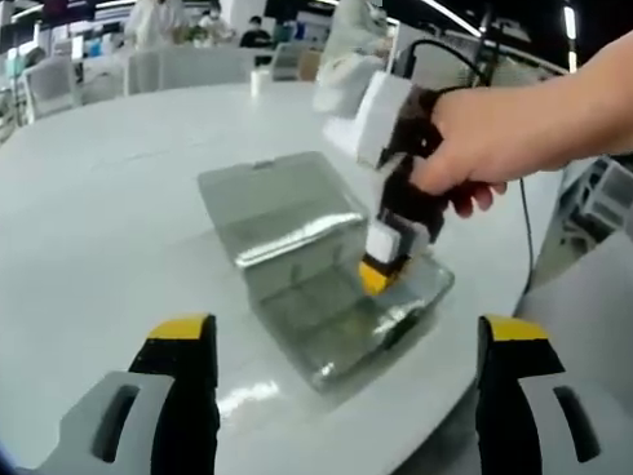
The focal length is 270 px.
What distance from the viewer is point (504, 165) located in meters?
0.121

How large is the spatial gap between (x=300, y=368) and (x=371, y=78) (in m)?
0.225

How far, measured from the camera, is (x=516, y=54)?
3.133 m

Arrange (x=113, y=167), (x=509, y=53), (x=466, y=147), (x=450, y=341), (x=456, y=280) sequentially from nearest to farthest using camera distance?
(x=466, y=147)
(x=450, y=341)
(x=456, y=280)
(x=113, y=167)
(x=509, y=53)

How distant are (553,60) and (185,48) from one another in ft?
18.452

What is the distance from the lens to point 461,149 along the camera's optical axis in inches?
5.21

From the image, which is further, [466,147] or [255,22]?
[255,22]

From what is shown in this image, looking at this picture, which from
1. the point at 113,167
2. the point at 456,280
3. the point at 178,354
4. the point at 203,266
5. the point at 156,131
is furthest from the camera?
the point at 156,131

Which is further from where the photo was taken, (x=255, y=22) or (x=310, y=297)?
(x=255, y=22)

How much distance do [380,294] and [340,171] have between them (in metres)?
0.273

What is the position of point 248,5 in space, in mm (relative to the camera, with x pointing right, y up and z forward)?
(-1314, 3926, 3389)

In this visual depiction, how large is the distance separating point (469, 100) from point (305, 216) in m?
0.202

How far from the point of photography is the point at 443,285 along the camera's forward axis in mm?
238

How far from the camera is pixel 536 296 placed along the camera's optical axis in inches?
10.48

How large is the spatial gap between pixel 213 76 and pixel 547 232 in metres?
1.266

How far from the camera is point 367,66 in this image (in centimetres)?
15.4

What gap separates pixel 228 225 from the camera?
255mm

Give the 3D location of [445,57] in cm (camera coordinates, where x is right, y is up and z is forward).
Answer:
(70.3, 98.5, 115.4)

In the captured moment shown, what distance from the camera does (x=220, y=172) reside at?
0.280 metres

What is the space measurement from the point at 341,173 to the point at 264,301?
0.297 meters

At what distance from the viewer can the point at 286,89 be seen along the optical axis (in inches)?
38.94

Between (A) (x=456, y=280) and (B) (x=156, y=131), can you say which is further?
(B) (x=156, y=131)

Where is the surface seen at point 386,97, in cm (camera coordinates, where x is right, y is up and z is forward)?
(4.2, 8.4, 14.5)
